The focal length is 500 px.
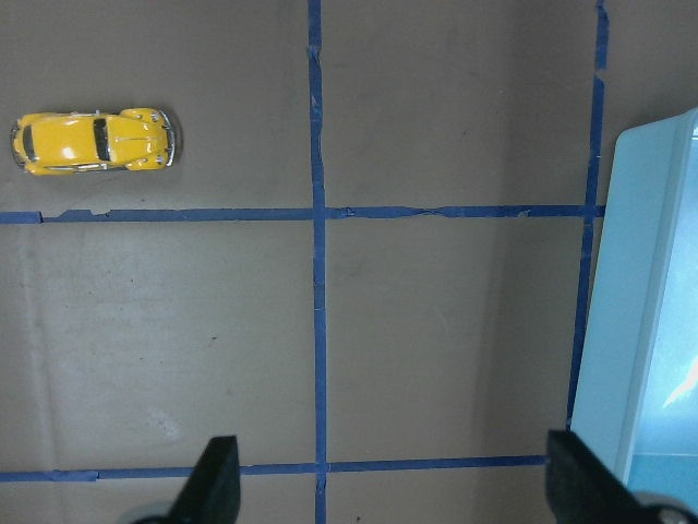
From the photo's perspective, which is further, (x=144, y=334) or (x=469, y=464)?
(x=469, y=464)

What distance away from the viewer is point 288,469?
0.477 metres

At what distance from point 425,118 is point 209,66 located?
7.13 inches

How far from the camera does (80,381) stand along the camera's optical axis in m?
0.450

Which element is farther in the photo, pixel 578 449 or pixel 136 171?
pixel 136 171

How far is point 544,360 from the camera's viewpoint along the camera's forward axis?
18.50 inches

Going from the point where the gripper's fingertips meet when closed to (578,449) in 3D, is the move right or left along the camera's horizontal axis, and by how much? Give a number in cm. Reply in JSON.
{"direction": "right", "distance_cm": 4.7}

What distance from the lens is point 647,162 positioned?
1.263 feet

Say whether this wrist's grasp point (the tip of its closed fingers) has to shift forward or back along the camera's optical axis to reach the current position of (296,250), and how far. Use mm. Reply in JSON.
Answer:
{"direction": "forward", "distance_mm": 278}

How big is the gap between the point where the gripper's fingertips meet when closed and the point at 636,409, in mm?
294

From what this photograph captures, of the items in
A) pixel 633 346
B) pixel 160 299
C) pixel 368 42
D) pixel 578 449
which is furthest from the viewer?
pixel 160 299

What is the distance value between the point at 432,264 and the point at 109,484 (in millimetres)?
363

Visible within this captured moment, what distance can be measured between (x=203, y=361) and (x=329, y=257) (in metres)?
0.148

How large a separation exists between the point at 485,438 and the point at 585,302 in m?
0.158

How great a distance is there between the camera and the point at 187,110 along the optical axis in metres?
0.412

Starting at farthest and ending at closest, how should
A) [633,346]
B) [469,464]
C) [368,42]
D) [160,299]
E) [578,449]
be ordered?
1. [469,464]
2. [160,299]
3. [368,42]
4. [633,346]
5. [578,449]

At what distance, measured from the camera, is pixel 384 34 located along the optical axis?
0.408 metres

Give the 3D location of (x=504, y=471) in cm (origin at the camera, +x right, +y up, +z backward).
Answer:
(14.5, -20.6, -48.9)

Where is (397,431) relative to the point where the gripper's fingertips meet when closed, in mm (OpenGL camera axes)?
(29, -103, -316)

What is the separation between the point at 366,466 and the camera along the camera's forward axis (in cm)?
48.0

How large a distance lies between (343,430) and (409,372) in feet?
0.273

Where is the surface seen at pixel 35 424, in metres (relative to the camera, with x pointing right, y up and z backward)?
(-0.291, -0.150, -0.455)

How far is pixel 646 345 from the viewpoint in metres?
0.367

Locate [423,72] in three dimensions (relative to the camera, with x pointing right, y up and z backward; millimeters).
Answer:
(56, 153, -416)

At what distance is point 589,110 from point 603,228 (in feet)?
0.338

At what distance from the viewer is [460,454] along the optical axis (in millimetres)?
483

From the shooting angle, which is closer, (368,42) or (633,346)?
(633,346)
